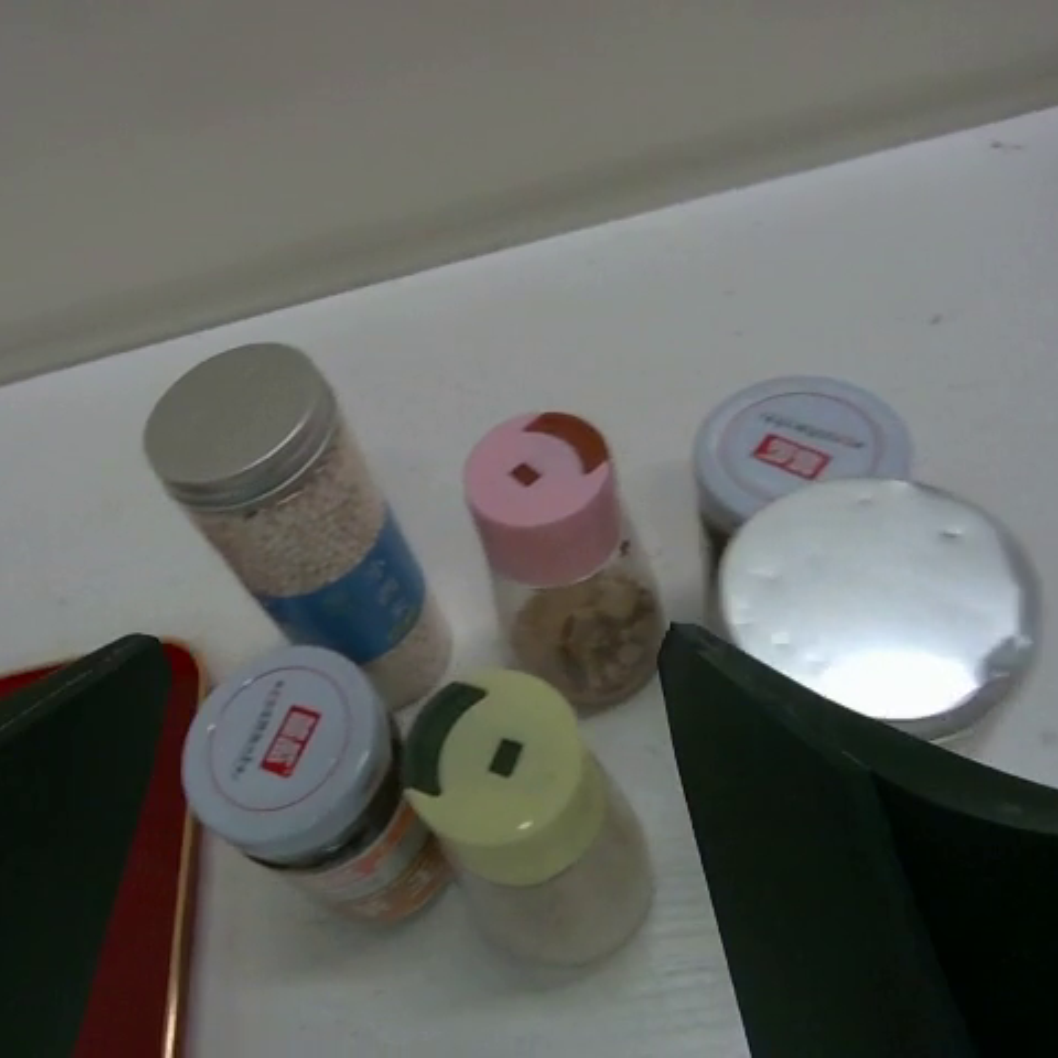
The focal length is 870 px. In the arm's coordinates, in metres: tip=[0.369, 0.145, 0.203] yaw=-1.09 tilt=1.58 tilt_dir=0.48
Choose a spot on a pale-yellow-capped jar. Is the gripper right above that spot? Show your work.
Pale-yellow-capped jar: pixel (536, 827)
Going straight down, the gripper lands at: (514, 814)
Error right in the image ≈ 0.005 m
Error up in the image ≈ -0.003 m
Image right, in the arm's axes = (cos(yaw), sin(yaw)) = (cos(-1.09), sin(-1.09)) = (0.462, -0.887)
Image up, in the arm's axes = (-sin(yaw), cos(yaw)) = (0.887, 0.462)
Move = error right × image right + error up × image up = 0.005 × (0.462, -0.887) + (-0.003) × (0.887, 0.462) = (0.000, -0.006) m
Goal = tip + move = (0.369, 0.145) + (0.000, -0.006) = (0.369, 0.139) m
Distance to move = √(0.000² + (-0.006)²) = 0.006 m
Lined up (within 0.02 m)? 0.006 < 0.02, so yes
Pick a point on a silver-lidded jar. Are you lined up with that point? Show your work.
Silver-lidded jar: pixel (247, 441)
Going straight down, the gripper lands at: (514, 814)
Error right in the image ≈ -0.060 m
Error up in the image ≈ 0.099 m
Image right, in the arm's axes = (cos(yaw), sin(yaw)) = (cos(-1.09), sin(-1.09)) = (0.462, -0.887)
Image up, in the arm's axes = (-sin(yaw), cos(yaw)) = (0.887, 0.462)
Move = error right × image right + error up × image up = -0.060 × (0.462, -0.887) + 0.099 × (0.887, 0.462) = (0.060, 0.099) m
Goal = tip + move = (0.369, 0.145) + (0.060, 0.099) = (0.429, 0.244) m
Distance to move = √(0.060² + 0.099²) = 0.116 m
Lined up (within 0.02 m)? 0.116 ≥ 0.02, so no
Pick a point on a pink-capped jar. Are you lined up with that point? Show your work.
Pink-capped jar: pixel (576, 589)
Going straight down, the gripper lands at: (514, 814)
Error right in the image ≈ 0.018 m
Error up in the image ≈ 0.086 m
Image right, in the arm's axes = (cos(yaw), sin(yaw)) = (cos(-1.09), sin(-1.09)) = (0.462, -0.887)
Image up, in the arm's axes = (-sin(yaw), cos(yaw)) = (0.887, 0.462)
Move = error right × image right + error up × image up = 0.018 × (0.462, -0.887) + 0.086 × (0.887, 0.462) = (0.085, 0.024) m
Goal = tip + move = (0.369, 0.145) + (0.085, 0.024) = (0.454, 0.169) m
Distance to move = √(0.085² + 0.024²) = 0.088 m
Lined up (within 0.02 m)? 0.088 ≥ 0.02, so no
